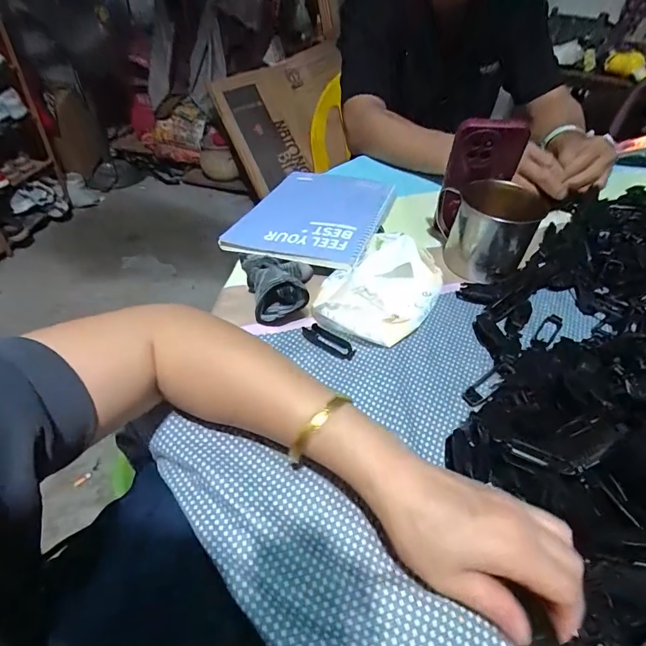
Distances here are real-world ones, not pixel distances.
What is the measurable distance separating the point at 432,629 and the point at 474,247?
38.0 centimetres

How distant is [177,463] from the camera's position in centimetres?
31.3

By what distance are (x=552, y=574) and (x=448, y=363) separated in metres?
0.204

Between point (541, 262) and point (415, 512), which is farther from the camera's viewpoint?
point (541, 262)

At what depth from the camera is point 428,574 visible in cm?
21.7

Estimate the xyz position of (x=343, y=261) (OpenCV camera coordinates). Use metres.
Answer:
(0.024, -0.072, 0.463)

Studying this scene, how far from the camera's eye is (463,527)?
0.217 metres

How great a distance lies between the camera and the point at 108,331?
0.288 m

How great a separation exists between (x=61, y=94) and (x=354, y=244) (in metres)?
2.601

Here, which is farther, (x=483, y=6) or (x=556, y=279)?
(x=483, y=6)

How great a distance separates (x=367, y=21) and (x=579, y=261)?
49.0 centimetres

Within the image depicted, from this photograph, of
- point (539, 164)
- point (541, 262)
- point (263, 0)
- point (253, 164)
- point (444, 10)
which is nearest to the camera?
point (541, 262)

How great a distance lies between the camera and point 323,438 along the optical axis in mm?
255

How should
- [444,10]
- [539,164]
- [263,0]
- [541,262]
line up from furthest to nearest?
[263,0] → [444,10] → [539,164] → [541,262]

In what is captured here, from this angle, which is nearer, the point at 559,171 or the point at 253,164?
the point at 559,171

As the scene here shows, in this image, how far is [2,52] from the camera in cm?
177.5

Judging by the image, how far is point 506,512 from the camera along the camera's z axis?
22.5 centimetres

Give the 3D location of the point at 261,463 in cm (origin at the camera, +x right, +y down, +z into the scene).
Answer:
(-4.7, 10.7, 30.5)

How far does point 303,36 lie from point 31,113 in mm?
1544

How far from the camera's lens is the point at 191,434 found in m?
0.323

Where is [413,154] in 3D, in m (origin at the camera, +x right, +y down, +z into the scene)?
(0.237, -0.439, 1.041)

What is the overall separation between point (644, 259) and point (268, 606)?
0.530 metres

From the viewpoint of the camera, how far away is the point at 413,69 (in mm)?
815
